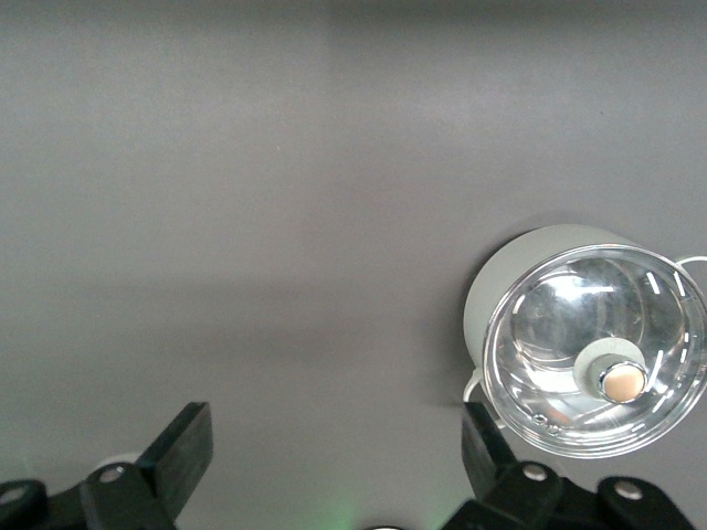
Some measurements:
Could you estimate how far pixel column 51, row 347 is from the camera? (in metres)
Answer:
Pixel column 51, row 347 sits about 0.642 metres away.
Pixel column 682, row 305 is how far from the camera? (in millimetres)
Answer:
It's about 467 millimetres away.
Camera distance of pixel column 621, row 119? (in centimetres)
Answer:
Close to 51.7 centimetres.
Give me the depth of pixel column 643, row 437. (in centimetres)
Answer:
About 47.3 centimetres from the camera.
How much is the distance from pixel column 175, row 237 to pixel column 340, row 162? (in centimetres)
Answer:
That's roughly 25.2 centimetres.
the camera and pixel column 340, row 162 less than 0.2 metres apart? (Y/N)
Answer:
N
